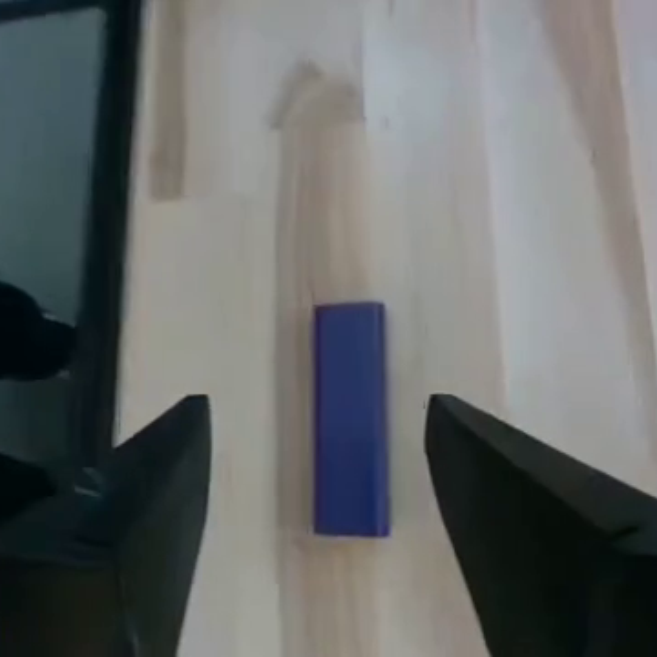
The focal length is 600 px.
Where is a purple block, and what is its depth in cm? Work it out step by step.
Pixel: (347, 420)
Endpoints: (351, 303), (351, 535)
Apparent size = 535 - 303 = 232 px
True size ≈ 7.6 cm
Distance = focal length · true size / apparent size = 600 · 7.6 / 232 = 19.7 cm
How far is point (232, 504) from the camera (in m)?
0.21
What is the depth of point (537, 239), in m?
0.21
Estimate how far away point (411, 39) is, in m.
0.24
